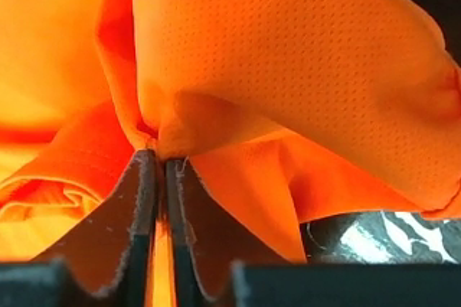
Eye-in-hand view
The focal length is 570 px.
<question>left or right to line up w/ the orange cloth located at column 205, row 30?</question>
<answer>right</answer>
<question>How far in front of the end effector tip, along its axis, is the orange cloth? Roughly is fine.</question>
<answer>about 2 cm</answer>
